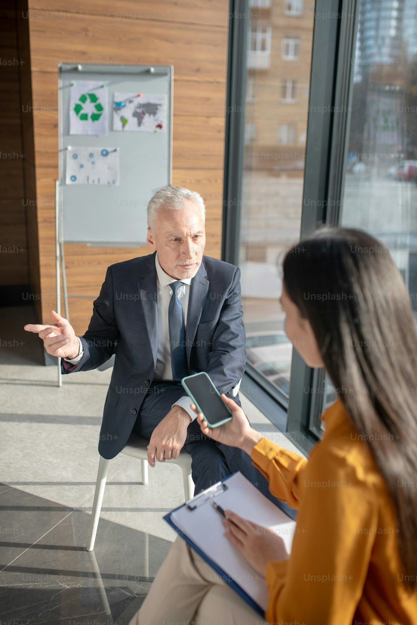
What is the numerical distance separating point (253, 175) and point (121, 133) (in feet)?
3.31

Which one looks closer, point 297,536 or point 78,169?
point 297,536

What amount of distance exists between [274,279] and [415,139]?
209cm

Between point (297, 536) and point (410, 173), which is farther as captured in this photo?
point (410, 173)

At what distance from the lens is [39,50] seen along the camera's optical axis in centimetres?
357

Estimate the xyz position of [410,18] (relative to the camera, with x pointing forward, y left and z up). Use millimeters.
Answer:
(2018, -748, 1089)

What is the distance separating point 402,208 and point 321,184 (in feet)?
2.11

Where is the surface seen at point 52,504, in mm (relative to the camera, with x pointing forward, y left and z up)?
(2445, 702, -865)

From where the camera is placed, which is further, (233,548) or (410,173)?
(410,173)

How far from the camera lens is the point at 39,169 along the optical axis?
3.75 m

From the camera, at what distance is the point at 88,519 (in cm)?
235

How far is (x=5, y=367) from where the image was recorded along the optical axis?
156 inches

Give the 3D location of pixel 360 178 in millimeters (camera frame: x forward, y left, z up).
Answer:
(2502, -701, 616)

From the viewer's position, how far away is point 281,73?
352 cm

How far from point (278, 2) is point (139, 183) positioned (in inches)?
57.7

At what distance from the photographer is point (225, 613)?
1153mm

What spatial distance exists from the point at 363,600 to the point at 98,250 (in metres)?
3.37

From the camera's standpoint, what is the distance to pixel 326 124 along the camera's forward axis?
106 inches

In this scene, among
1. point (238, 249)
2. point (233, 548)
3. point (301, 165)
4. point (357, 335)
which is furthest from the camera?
point (238, 249)

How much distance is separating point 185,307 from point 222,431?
2.34 ft

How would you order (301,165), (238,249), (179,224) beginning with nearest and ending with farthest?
(179,224) → (301,165) → (238,249)

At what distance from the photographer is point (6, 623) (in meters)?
1.79

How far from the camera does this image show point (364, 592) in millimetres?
1009
